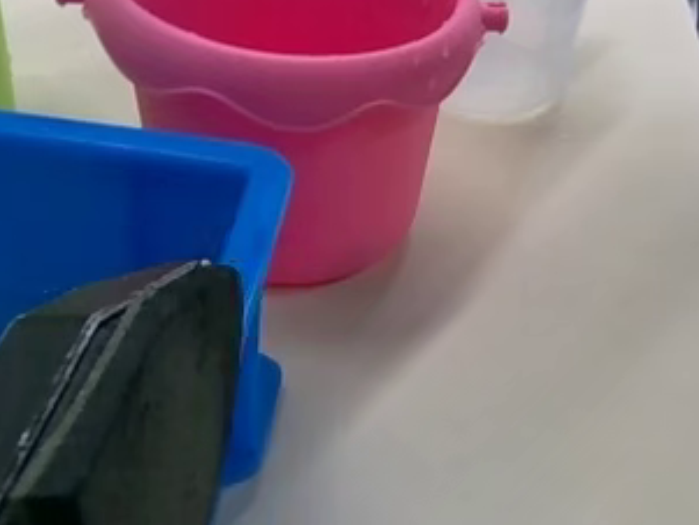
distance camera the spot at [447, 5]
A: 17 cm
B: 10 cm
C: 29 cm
C
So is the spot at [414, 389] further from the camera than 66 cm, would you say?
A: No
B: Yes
A
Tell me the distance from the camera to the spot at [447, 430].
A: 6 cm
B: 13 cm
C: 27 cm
C
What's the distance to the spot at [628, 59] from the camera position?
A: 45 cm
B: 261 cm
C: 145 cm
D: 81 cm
A
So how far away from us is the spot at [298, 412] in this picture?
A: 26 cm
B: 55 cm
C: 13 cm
A
